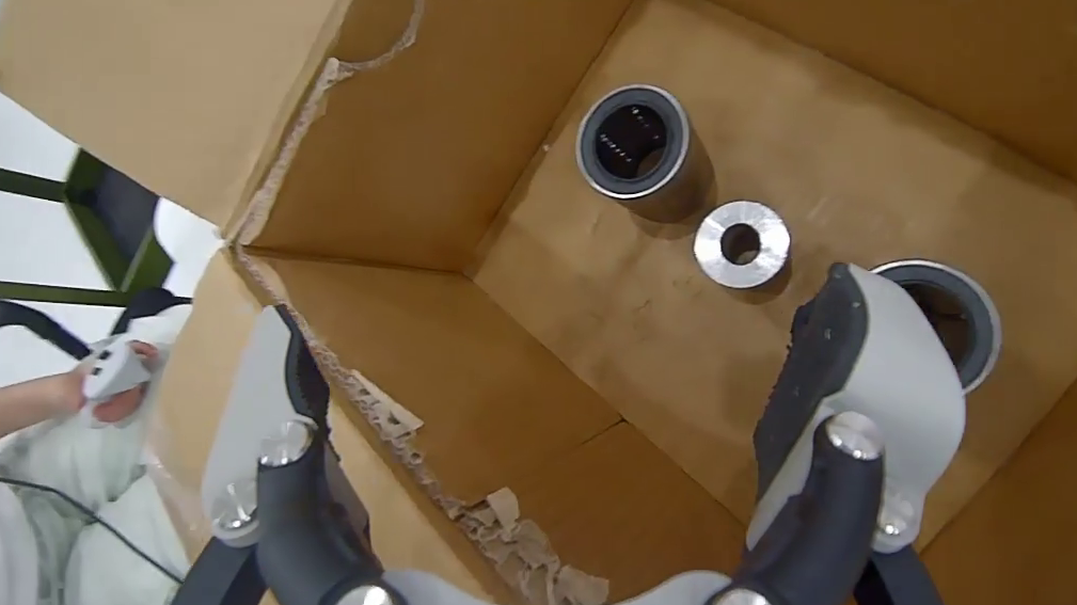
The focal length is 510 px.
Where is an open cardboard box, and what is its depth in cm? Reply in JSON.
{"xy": [872, 1], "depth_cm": 19.1}
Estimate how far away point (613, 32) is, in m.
0.30
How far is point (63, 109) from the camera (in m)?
0.19
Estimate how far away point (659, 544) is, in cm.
19.7
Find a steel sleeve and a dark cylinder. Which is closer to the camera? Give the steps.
Steel sleeve: pixel (969, 336), depth: about 17.0 cm
Dark cylinder: pixel (636, 148), depth: about 26.6 cm
Depths: 17.0 < 26.6
Answer: steel sleeve
